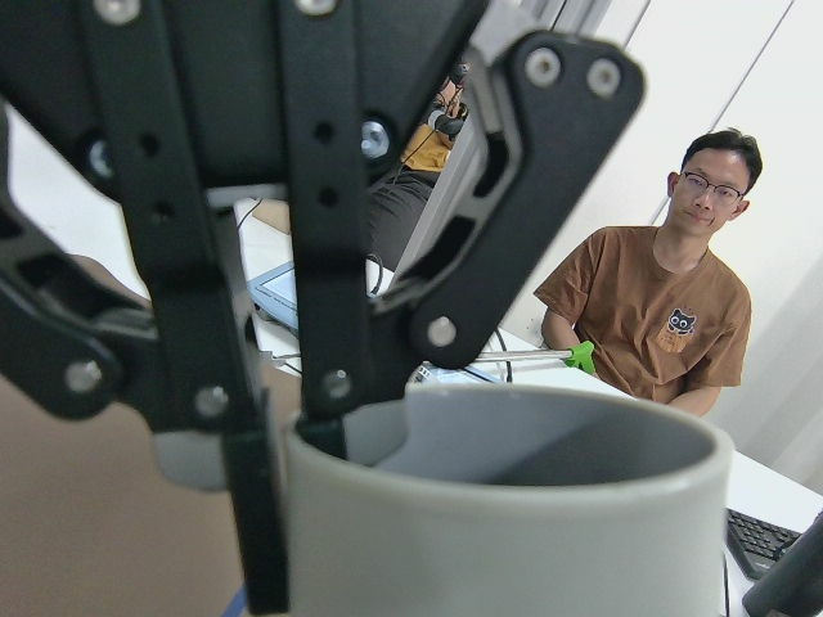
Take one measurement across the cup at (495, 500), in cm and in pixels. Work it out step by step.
Real size ~ 7.3 cm
Endpoints: (288, 500), (724, 500)
Apparent size = 724 - 288 = 436 px
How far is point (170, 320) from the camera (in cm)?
9.3
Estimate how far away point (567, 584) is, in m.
0.08
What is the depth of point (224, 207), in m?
0.10
